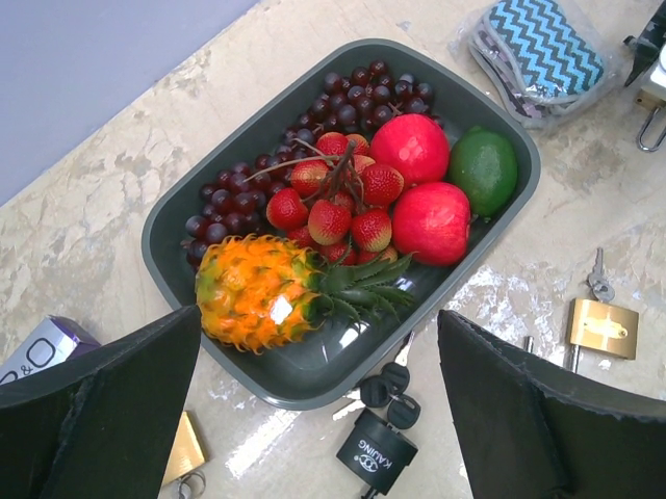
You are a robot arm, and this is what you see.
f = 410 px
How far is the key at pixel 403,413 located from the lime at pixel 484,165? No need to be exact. About 9 in apart.
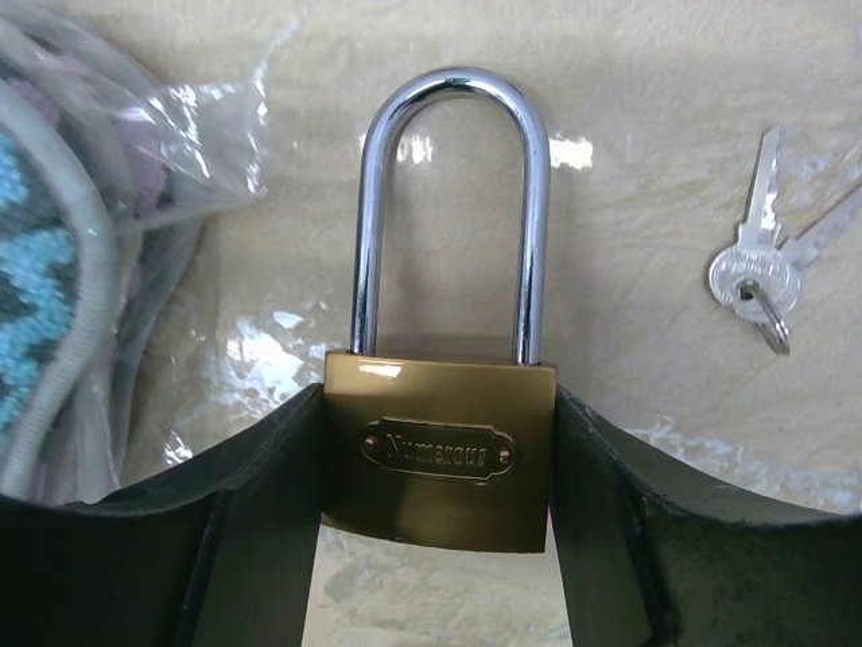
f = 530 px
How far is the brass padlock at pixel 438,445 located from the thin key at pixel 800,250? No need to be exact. About 4 in apart.
